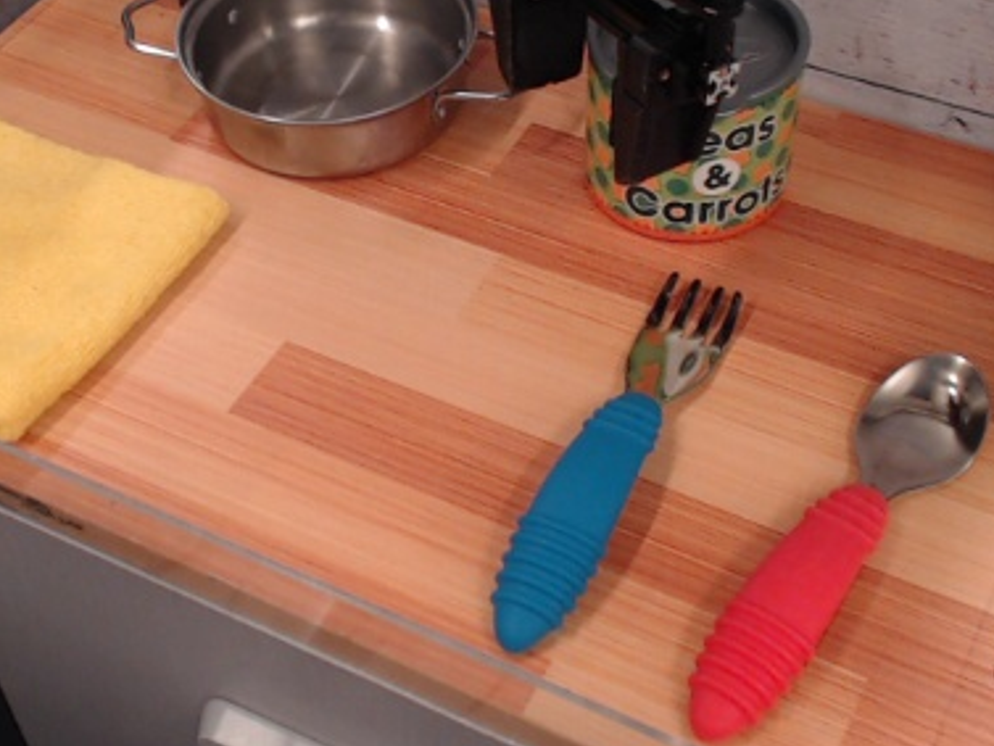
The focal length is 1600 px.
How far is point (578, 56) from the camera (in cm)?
49.0
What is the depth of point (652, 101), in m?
0.417
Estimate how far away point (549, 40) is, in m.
0.479
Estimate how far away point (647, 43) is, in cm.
41.0
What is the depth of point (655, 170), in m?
0.447
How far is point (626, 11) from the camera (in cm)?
42.8
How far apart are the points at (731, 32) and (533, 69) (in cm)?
8.2
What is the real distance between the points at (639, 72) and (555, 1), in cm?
6.7
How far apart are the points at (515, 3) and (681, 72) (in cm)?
6.9
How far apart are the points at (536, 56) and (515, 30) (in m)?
0.014
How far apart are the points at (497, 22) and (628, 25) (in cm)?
5.7
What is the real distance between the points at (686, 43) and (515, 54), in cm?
7.8
